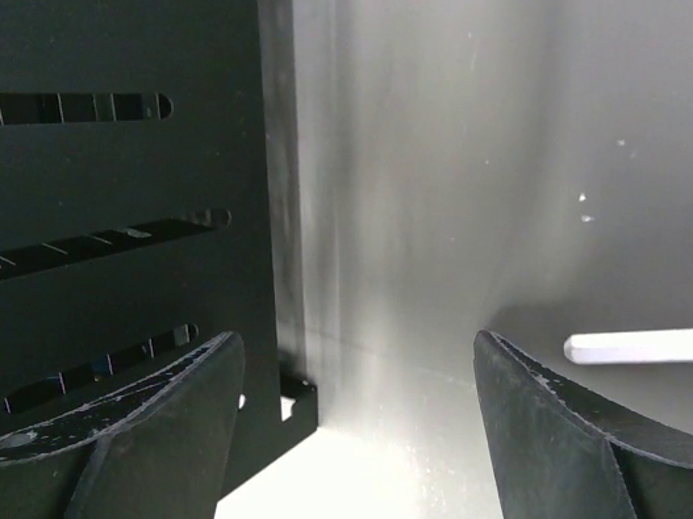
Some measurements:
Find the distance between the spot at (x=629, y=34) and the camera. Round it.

0.11 meters.

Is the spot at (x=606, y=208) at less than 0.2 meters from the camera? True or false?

True.

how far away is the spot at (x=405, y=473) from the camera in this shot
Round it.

0.18 meters.

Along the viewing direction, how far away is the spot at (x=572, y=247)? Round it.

0.13 meters.

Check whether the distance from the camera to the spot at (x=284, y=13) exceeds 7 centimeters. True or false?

True.

